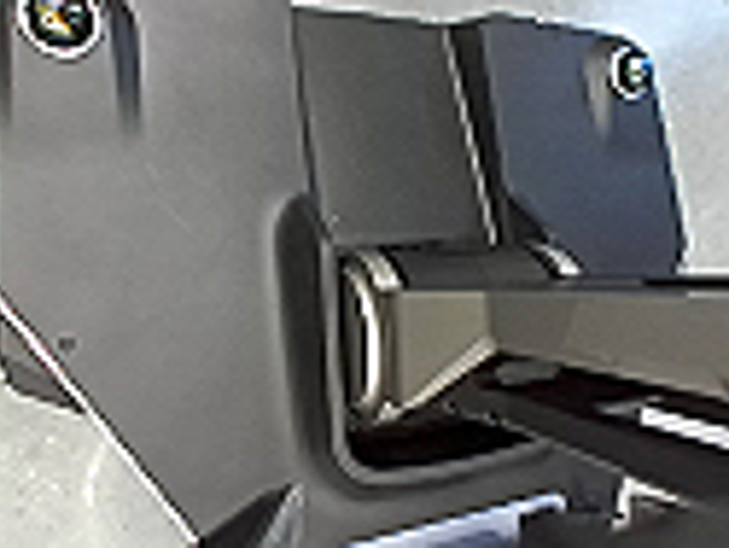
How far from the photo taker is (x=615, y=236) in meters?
0.547

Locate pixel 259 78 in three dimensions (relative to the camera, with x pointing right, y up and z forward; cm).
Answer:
(-8.5, 15.8, 43.0)

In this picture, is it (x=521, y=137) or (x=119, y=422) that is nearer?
(x=119, y=422)

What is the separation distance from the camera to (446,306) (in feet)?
0.966

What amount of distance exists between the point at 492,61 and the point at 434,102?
68mm

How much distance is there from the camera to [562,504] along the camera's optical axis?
18.76 inches

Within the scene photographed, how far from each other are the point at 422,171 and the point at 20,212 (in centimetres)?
33.2

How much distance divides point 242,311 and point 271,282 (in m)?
0.031

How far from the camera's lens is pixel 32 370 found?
370mm

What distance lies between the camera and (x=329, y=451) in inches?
15.46

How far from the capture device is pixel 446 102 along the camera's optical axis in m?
0.539

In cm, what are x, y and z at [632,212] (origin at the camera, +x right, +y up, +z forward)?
(28.7, 6.6, 56.1)

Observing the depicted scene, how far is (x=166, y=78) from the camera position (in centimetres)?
40.6

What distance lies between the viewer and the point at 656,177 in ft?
1.902

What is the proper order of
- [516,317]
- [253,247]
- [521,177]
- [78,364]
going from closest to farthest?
[516,317] → [78,364] → [253,247] → [521,177]

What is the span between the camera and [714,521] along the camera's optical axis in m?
0.187

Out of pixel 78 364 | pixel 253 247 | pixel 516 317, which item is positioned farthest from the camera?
pixel 253 247

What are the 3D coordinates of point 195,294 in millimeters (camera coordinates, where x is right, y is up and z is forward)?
(-123, -15, 389)

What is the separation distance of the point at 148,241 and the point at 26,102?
0.411ft

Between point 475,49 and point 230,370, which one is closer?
point 230,370

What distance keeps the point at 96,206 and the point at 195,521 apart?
232mm

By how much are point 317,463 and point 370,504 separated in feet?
0.182

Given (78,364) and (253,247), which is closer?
(78,364)
